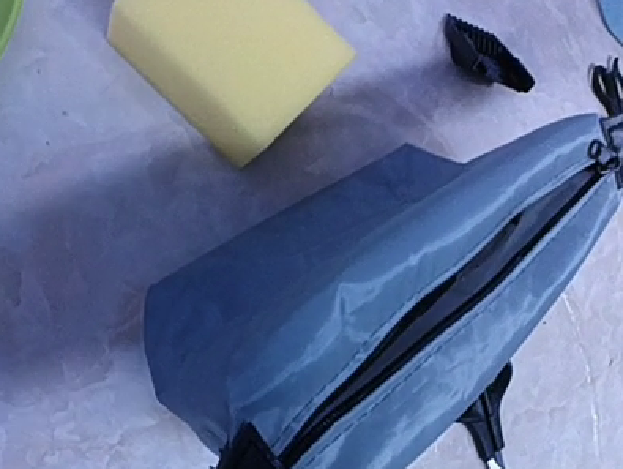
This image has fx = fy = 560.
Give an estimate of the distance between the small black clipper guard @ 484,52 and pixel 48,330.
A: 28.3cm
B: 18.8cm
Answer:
A: 28.3cm
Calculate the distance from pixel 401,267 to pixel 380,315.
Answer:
1.4cm
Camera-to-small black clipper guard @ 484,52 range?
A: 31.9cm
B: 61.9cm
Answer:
A: 31.9cm
